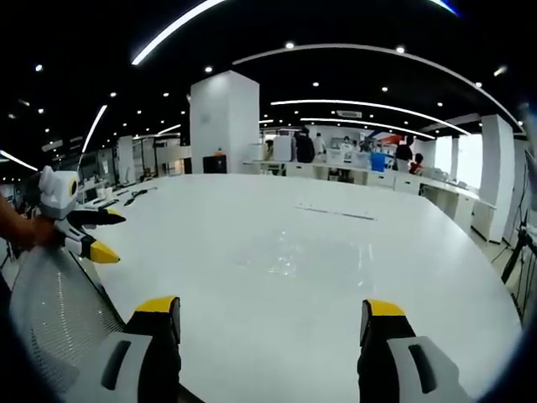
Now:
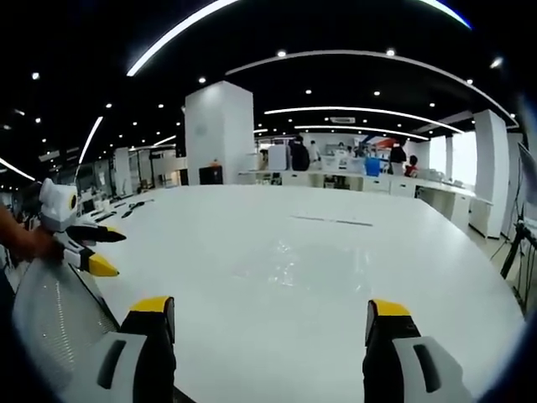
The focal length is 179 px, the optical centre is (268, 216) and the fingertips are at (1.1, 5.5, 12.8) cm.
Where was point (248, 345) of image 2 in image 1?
[247, 338]
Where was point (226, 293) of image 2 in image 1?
[227, 283]
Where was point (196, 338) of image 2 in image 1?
[197, 330]
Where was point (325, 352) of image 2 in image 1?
[321, 348]
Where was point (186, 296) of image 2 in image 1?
[187, 285]
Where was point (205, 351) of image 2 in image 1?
[204, 343]
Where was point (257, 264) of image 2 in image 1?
[259, 254]
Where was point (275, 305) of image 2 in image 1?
[276, 297]
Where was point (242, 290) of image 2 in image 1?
[243, 281]
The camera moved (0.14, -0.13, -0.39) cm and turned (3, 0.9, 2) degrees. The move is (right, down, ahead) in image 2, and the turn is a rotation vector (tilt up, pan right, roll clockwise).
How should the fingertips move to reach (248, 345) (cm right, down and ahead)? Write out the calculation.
In image 1: (247, 338)
Lens distortion: too large to triangulate
Depth ≈ 17.8 cm
Right of the camera ≈ -2.5 cm
Down from the camera ≈ 15.9 cm
Offset = (right, down, depth) - fingertips = (-2.5, 15.9, 17.8) - (1.1, 5.5, 12.8) = (-3.6, 10.4, 5.0) cm
Between the fingers? no
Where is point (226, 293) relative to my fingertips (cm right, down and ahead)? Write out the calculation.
In image 1: (227, 283)
Lens distortion: small
Without the rotation = (227, 283) rotated by (-3, -0.9, -2) degrees = (226, 296)
Shift in y = 296 - 293 = 3 px, too small to triangulate
Depth ≈ 27.3 cm
Right of the camera ≈ -7.0 cm
Down from the camera ≈ 12.8 cm
Offset = (right, down, depth) - fingertips = (-7.0, 12.8, 27.3) - (1.1, 5.5, 12.8) = (-8.1, 7.3, 14.5) cm
Between the fingers? no
